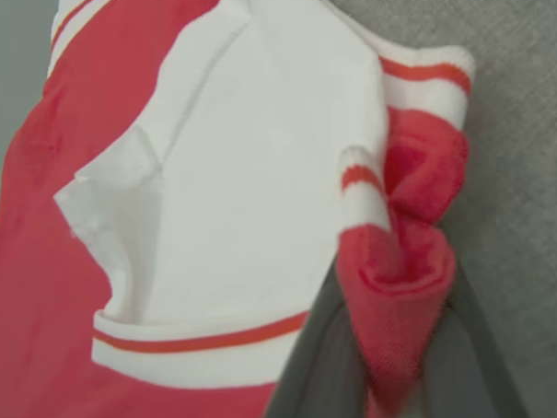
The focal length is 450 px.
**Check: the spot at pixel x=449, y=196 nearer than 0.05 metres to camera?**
no

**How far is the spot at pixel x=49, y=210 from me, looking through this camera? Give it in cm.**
25.6

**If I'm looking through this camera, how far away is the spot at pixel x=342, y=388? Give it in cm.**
6.5

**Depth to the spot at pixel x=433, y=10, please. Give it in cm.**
10.1

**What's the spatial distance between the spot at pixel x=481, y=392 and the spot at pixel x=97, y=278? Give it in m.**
0.178

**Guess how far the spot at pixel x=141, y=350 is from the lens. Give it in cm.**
15.8

